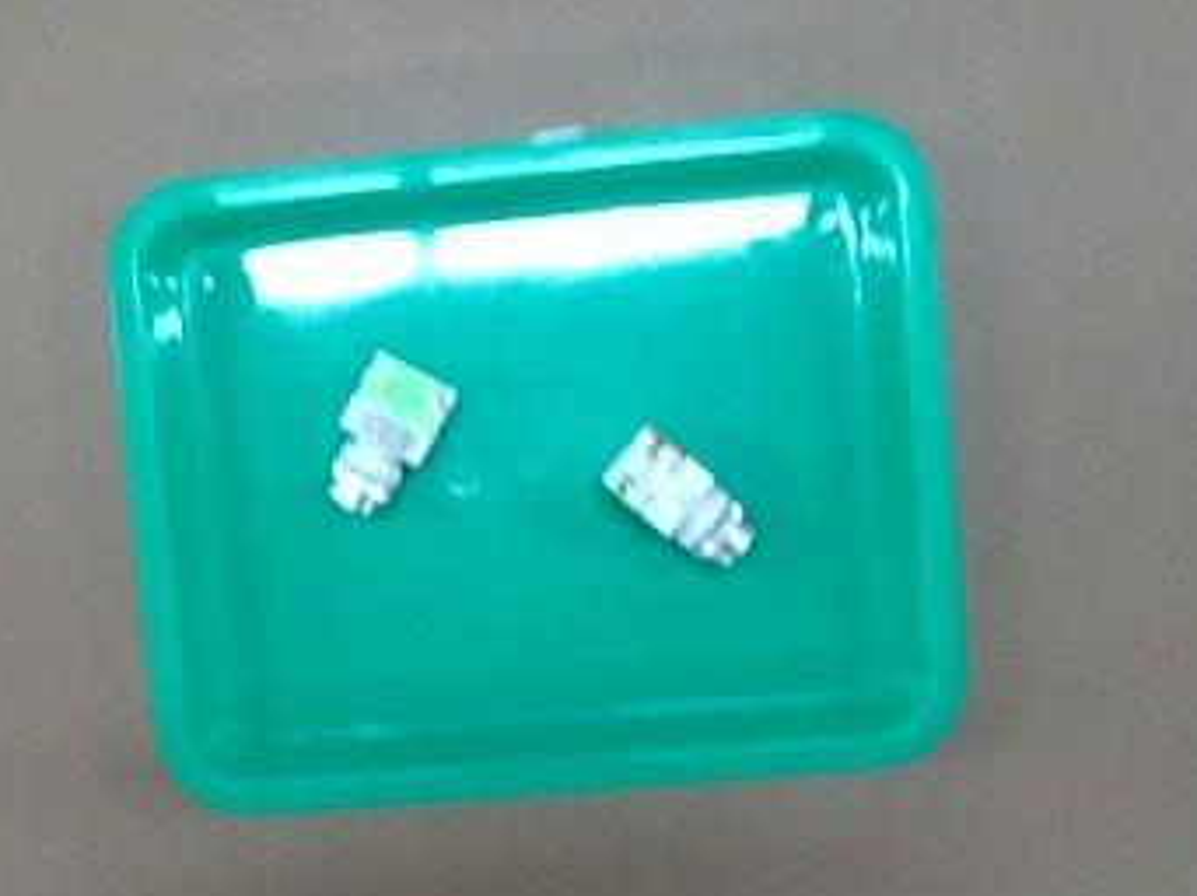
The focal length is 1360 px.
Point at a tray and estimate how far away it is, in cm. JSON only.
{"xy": [712, 281], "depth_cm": 56.6}
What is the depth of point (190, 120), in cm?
57.6
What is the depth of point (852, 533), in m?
0.570
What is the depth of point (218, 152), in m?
0.577
